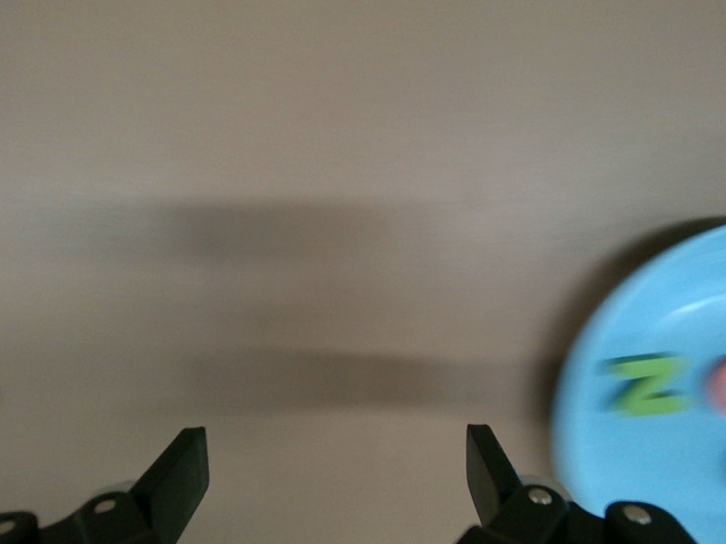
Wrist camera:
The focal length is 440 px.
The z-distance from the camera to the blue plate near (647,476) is 22 cm.
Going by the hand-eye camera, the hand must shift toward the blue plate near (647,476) down.
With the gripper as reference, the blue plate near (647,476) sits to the right.
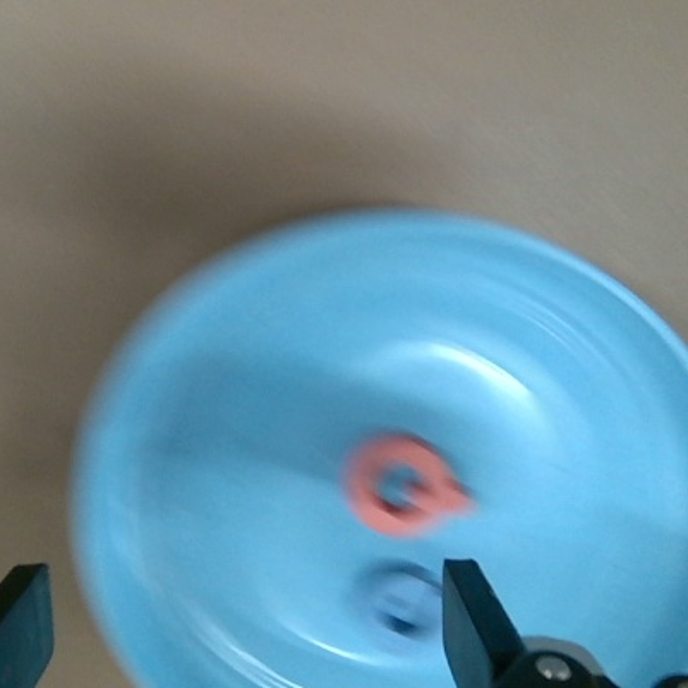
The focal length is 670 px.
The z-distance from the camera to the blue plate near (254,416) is 21 cm.
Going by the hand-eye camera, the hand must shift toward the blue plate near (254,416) up.
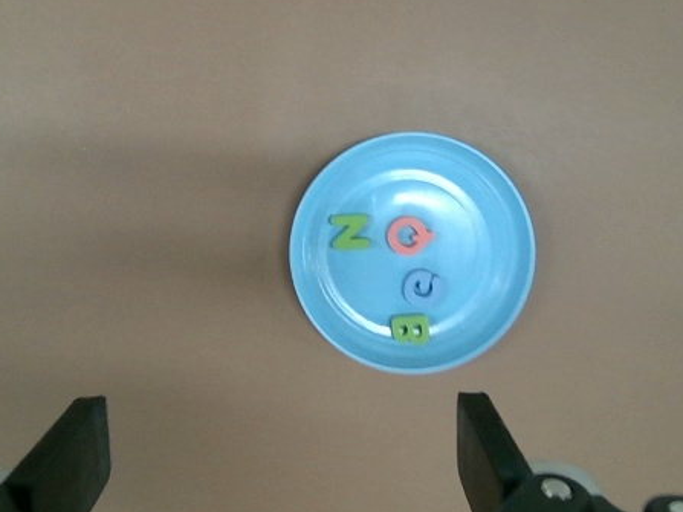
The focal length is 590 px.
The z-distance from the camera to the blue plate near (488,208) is 49 cm.
